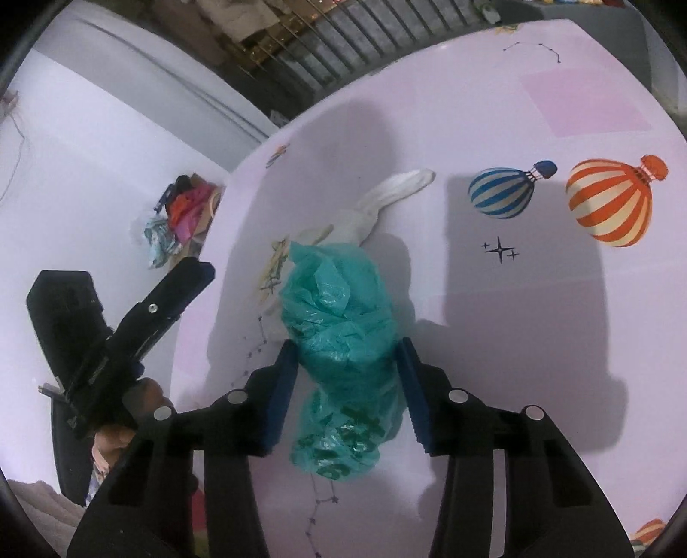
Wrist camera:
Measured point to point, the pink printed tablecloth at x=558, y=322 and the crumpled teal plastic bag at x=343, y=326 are 10.0 cm apart.
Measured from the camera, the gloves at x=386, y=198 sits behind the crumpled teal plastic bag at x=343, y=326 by 8.2 cm.
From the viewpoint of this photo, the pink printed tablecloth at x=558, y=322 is 9.5 cm away.
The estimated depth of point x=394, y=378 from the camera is 11.2 cm.
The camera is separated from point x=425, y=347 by 13.3 cm.
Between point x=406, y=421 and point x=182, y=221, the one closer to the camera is point x=406, y=421.
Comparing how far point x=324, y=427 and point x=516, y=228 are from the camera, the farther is point x=516, y=228.
